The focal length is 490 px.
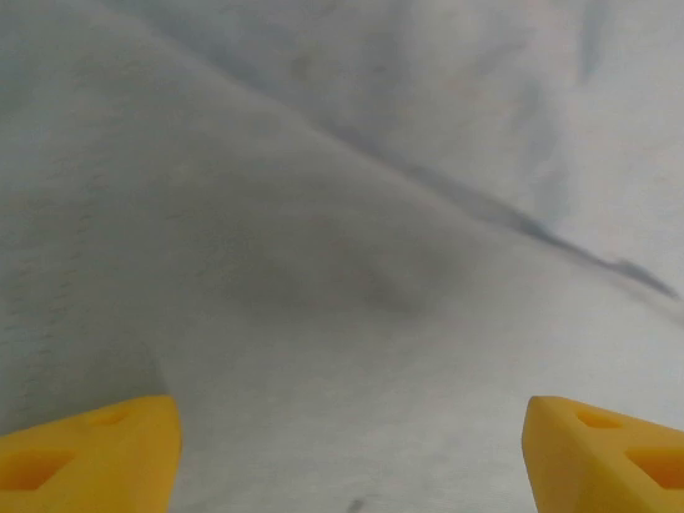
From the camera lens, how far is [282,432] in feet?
0.38

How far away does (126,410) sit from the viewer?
0.278 feet

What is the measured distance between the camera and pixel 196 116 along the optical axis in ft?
0.33

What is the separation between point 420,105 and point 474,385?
7.5 cm

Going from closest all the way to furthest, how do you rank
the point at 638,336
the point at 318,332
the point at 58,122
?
the point at 58,122 → the point at 318,332 → the point at 638,336

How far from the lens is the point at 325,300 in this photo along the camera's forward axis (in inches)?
4.51

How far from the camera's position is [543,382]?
0.14m

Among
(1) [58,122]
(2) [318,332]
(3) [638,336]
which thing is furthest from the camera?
(3) [638,336]

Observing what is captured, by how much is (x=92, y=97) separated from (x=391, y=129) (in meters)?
0.06

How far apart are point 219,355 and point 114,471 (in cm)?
3.7

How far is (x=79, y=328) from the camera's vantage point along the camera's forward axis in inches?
3.79

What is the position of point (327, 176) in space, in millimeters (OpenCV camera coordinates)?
(-3, -18, 112)

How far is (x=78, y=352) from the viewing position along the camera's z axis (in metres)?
0.10

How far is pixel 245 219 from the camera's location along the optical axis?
106mm

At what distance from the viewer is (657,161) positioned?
0.495ft

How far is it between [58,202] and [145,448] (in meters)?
0.05

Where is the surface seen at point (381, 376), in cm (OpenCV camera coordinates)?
(1.0, 3.0, 12.2)

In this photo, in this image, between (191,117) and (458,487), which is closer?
(191,117)

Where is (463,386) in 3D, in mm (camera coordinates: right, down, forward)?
(32, 35, 131)

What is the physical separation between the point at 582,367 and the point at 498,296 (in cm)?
4.0

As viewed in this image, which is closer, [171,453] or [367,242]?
[171,453]

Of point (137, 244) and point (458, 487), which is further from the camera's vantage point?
point (458, 487)

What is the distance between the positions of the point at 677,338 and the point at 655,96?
0.08 metres
